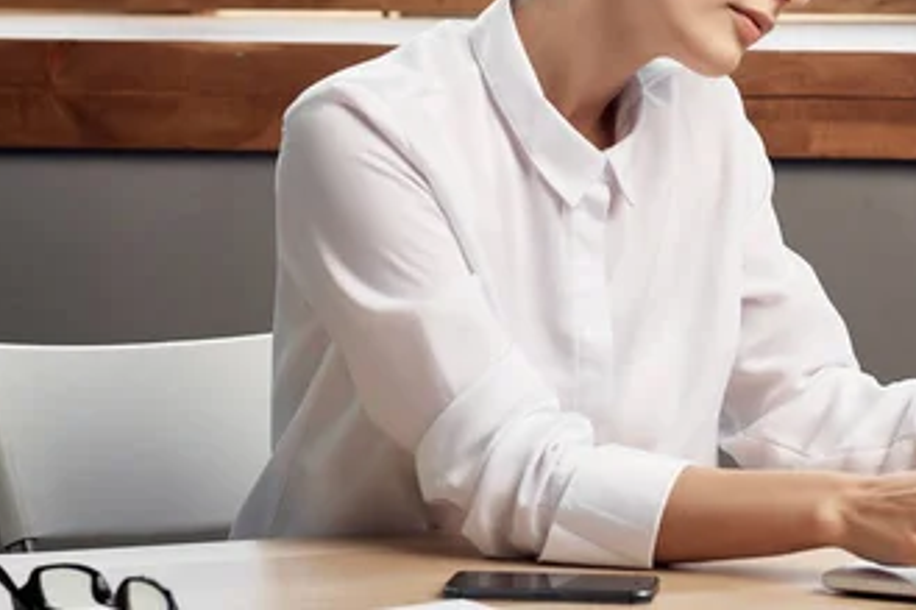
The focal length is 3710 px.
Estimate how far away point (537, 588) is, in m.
2.768
